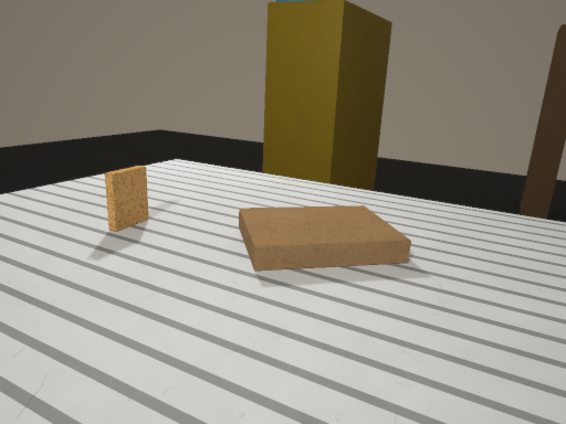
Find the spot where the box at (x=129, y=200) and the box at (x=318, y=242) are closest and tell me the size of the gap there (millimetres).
90 millimetres

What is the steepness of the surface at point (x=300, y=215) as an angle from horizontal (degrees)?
0 deg

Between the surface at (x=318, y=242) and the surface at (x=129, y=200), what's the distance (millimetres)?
182 millimetres

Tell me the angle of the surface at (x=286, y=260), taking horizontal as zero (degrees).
90 deg

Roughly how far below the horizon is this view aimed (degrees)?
17 deg

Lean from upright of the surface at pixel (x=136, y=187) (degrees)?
0 deg

